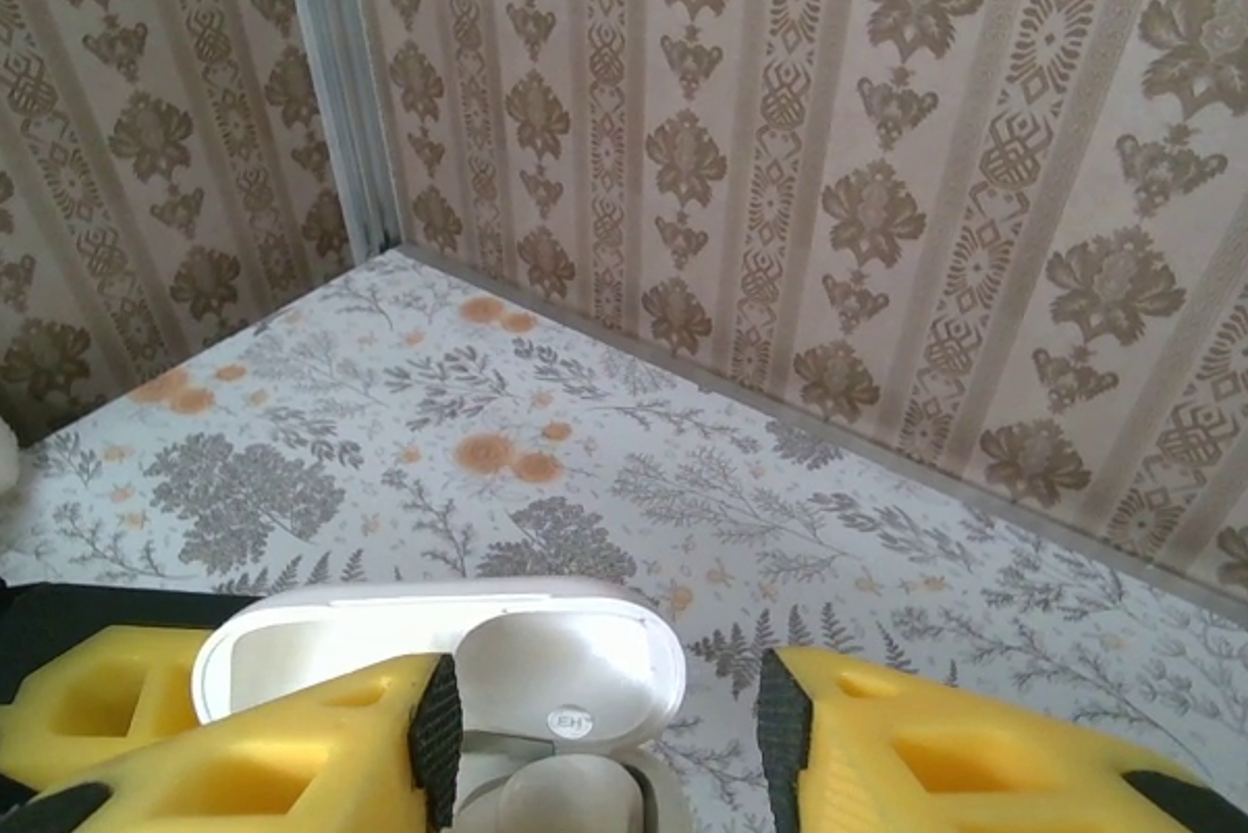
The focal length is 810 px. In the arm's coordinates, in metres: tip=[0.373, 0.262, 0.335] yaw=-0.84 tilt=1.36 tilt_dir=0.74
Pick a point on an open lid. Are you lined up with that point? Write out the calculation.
Open lid: at (557, 661)
Where the gripper would land if it went straight down: (612, 725)
Gap right in the picture ~ -0.006 m
Gap up in the picture ~ 0.005 m
Picture right, in the arm's axes = (cos(yaw), sin(yaw)) = (cos(-0.84), sin(-0.84)) = (0.667, -0.745)
Picture up, in the arm's axes = (-sin(yaw), cos(yaw)) = (0.745, 0.667)
Move = gap right * picture right + gap up * picture up = -0.006 * (0.667, -0.745) + 0.005 * (0.745, 0.667) = (0.000, 0.008) m
Goal = tip + move = (0.373, 0.262) + (0.000, 0.008) = (0.373, 0.270) m
Length of the move = sqrt(0.000**2 + 0.008**2) = 0.008 m
Lined up (within 0.02 m)? 0.008 < 0.02, so yes
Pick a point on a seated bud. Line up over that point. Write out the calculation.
Seated bud: at (557, 819)
Where the gripper would land if it went straight down: (612, 725)
Gap right in the picture ~ -0.007 m
Gap up in the picture ~ -0.007 m
Picture right, in the arm's axes = (cos(yaw), sin(yaw)) = (cos(-0.84), sin(-0.84)) = (0.667, -0.745)
Picture up, in the arm's axes = (-sin(yaw), cos(yaw)) = (0.745, 0.667)
Move = gap right * picture right + gap up * picture up = -0.007 * (0.667, -0.745) + (-0.007) * (0.745, 0.667) = (-0.010, 0.001) m
Goal = tip + move = (0.373, 0.262) + (-0.010, 0.001) = (0.363, 0.263) m
Length of the move = sqrt((-0.010)**2 + 0.001**2) = 0.010 m
Lined up to begin with (within 0.02 m)? 0.010 < 0.02, so yes
